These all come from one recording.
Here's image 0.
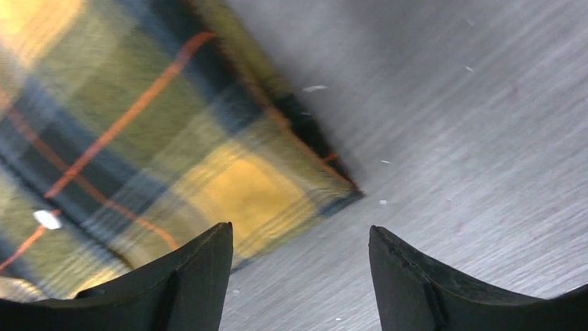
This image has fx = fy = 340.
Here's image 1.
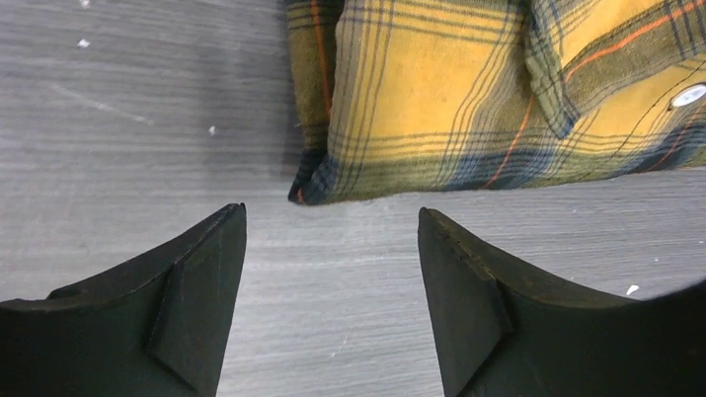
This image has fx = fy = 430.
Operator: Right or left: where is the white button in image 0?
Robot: left
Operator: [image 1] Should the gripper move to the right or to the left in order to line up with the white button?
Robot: right
